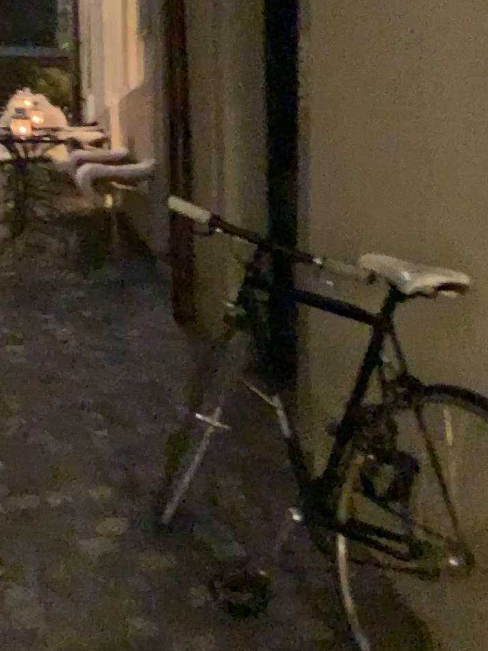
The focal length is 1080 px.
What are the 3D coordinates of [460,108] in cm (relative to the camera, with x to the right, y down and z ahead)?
(44, -44, 220)

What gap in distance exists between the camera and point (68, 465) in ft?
11.3

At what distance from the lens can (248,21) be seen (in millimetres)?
4392

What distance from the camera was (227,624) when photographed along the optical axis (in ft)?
8.12

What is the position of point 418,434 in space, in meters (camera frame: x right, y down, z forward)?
(0.37, 0.23, 2.33)

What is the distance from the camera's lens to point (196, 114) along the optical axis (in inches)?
180

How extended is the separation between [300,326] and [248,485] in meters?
0.60

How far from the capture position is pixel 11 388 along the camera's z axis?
419cm

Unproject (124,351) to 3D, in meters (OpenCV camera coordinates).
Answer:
(-0.52, 0.11, 4.71)

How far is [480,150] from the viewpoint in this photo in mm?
2117

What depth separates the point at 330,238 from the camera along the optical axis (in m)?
3.16

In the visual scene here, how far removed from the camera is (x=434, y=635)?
7.70 ft

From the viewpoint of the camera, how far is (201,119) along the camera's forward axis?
455 cm
